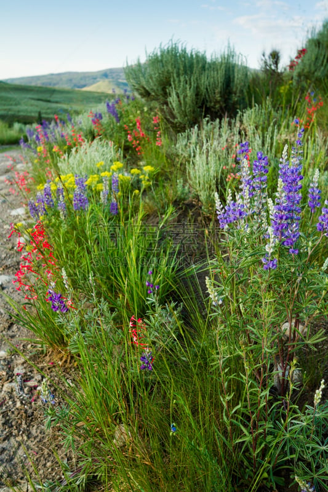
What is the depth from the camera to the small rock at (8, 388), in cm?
227.9
